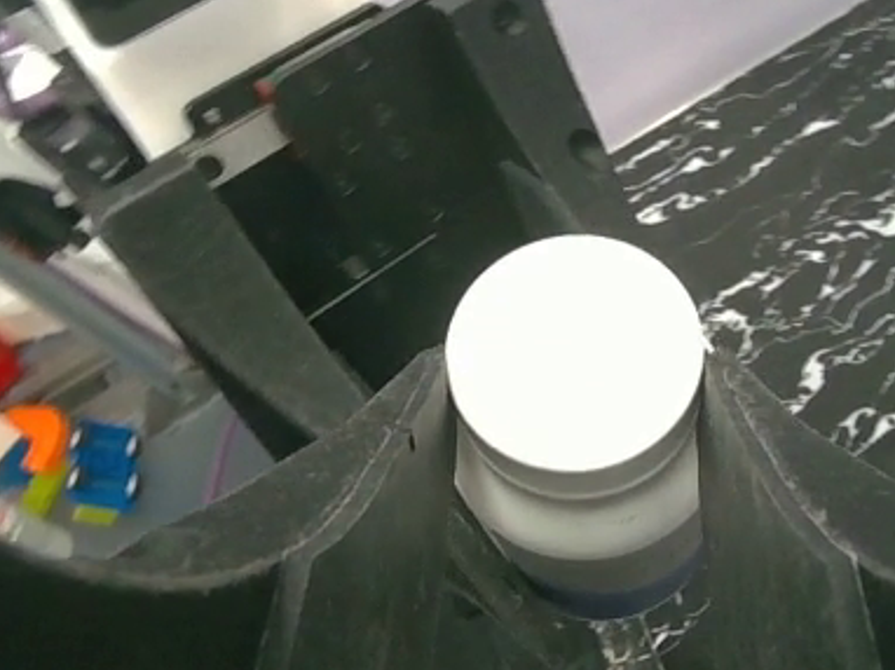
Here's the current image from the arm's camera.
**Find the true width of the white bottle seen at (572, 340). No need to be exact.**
34 millimetres.

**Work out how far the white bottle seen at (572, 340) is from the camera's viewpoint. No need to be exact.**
137 millimetres.

